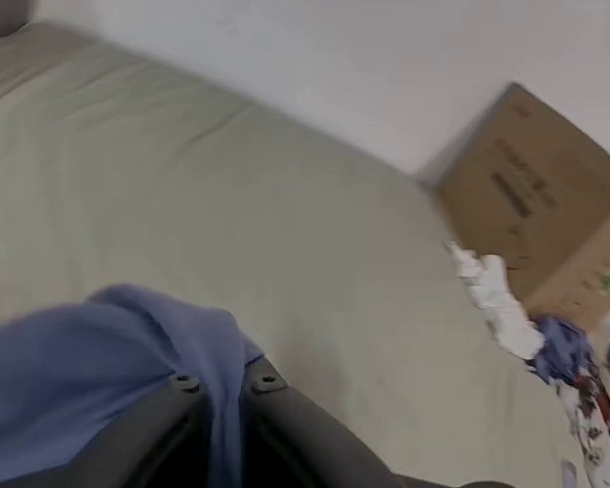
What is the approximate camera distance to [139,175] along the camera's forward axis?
0.55 metres

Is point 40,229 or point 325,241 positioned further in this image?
point 325,241

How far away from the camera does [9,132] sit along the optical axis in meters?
0.43

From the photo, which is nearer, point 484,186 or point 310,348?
point 310,348

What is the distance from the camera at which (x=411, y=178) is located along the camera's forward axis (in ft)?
4.21

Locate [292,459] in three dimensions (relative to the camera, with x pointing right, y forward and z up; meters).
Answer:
(-0.001, 0.070, -0.045)

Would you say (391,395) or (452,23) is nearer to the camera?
(391,395)

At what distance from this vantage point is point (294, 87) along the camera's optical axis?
105.7 centimetres

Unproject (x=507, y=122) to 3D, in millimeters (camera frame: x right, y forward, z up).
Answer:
(700, 1105, 377)

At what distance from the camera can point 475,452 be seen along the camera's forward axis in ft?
1.73

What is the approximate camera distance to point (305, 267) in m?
0.62

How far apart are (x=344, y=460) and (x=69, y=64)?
3.019ft

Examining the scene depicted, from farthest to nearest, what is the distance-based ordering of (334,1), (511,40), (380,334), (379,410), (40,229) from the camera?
(511,40) → (334,1) → (380,334) → (379,410) → (40,229)

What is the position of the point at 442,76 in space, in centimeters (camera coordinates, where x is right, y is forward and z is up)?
(46.4, 107.2, 51.6)

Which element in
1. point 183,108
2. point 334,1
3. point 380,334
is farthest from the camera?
point 334,1

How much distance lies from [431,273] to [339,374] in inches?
17.52

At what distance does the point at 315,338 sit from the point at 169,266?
0.23 meters

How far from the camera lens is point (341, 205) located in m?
0.84

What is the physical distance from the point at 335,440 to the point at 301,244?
0.59 meters

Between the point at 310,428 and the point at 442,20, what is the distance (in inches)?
47.02

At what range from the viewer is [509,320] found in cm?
83.0

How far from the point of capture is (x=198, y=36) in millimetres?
913

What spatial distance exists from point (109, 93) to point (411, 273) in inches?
29.94
